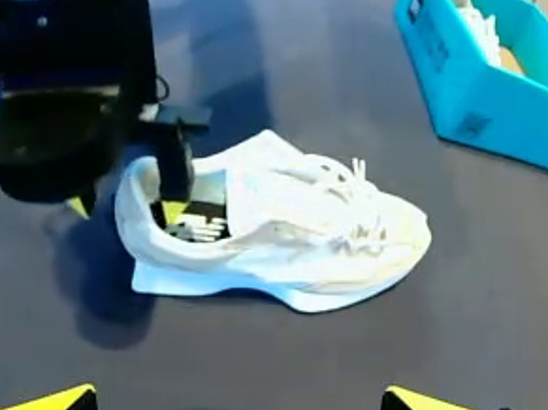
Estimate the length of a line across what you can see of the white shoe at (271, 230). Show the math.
Physical span: about 12.4 cm
Edges: (264, 291), (282, 140)
Span in the image = sqrt((282 - 264)^2 + (291 - 140)^2) = 152 px
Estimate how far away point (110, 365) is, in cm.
32.1
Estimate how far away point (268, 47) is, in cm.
53.5
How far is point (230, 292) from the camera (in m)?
0.362
